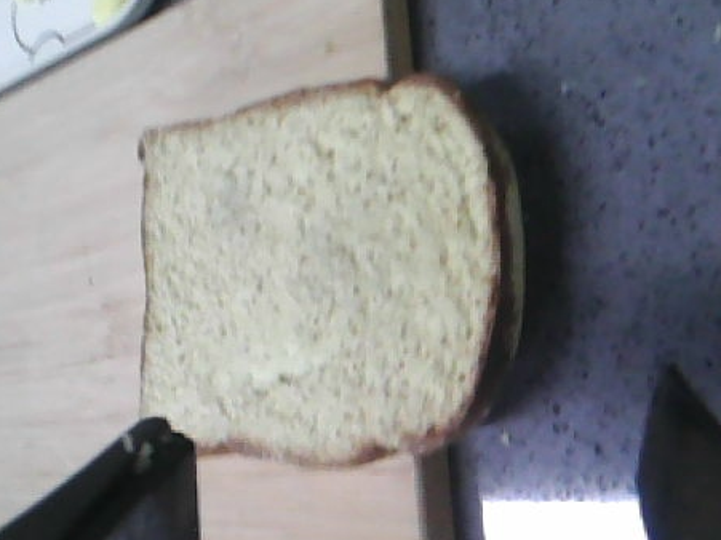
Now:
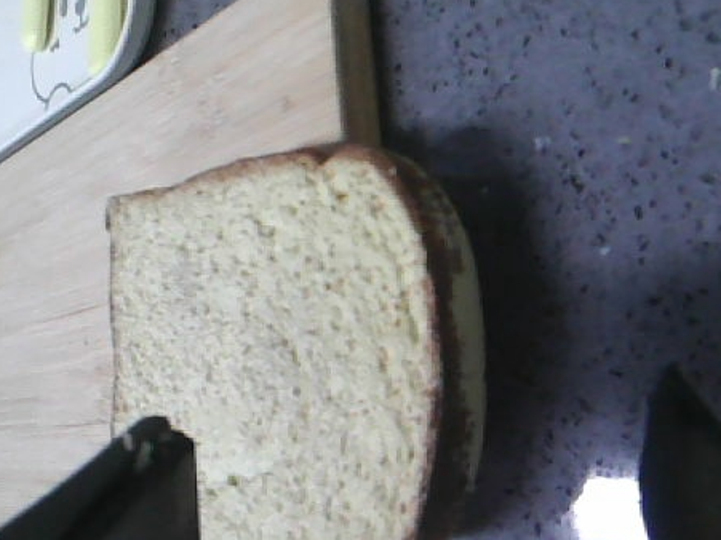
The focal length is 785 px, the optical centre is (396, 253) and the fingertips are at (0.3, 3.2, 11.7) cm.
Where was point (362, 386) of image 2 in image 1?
[422, 279]
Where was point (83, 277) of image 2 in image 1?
[88, 217]
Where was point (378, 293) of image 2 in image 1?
[440, 199]
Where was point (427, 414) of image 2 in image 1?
[486, 297]
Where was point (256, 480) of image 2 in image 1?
[312, 373]
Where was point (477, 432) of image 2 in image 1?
[519, 317]
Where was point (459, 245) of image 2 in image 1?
[507, 162]
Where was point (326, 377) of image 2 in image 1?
[387, 275]
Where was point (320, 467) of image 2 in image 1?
[380, 353]
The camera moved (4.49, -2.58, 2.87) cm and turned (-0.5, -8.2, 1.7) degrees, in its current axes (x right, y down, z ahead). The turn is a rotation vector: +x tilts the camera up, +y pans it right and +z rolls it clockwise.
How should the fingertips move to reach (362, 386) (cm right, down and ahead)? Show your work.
Match in image 1: (422, 279)
Lens distortion: small
Without the rotation = (422, 279) rotated by (0.5, 8.2, -1.7) degrees = (536, 270)
Disparity in x = 536 - 362 = 174 px
Pixels from centre = 536 - 396 = 140 px
Depth = (focal length × move right - pixels from centre × move ahead) / disparity = (785 × 4.49 - 140 × 2.87) / 174 = (3524.65 - 401.8) / 174 = 3122.85 / 174 = 17.9 cm
Right of the camera = (x - centre x) × depth / focal length = (362 - 396) × 17.9 / 785 = -0.8 cm
Down from the camera = (y - centre y) × depth / focal length = (386 - 253) × 17.9 / 785 = 3.0 cm
Offset = (right, down, depth) - fingertips = (-0.8, 3.0, 17.9) - (0.3, 3.2, 11.7) = (-1.1, -0.2, 6.2) cm
Between the fingers? no
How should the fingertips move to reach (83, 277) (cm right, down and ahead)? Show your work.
Match in image 1: (88, 217)
Lens distortion: small
Without the rotation = (88, 217) rotated by (0.5, 8.2, -1.7) degrees = (210, 219)
Disparity in x = 210 - 83 = 127 px
Pixels from centre = 210 - 396 = -186 px
Depth = (focal length × move right - pixels from centre × move ahead) / disparity = (785 × 4.49 - (-186) × 2.87) / 127 = (3524.65 - (-533.82)) / 127 = 4058.47 / 127 = 32.0 cm
Right of the camera = (x - centre x) × depth / focal length = (83 - 396) × 32.0 / 785 = -12.8 cm
Down from the camera = (y - centre y) × depth / focal length = (277 - 253) × 32.0 / 785 = 1.0 cm
Offset = (right, down, depth) - fingertips = (-12.8, 1.0, 32.0) - (0.3, 3.2, 11.7) = (-13.1, -2.2, 20.3) cm
Between the fingers? no
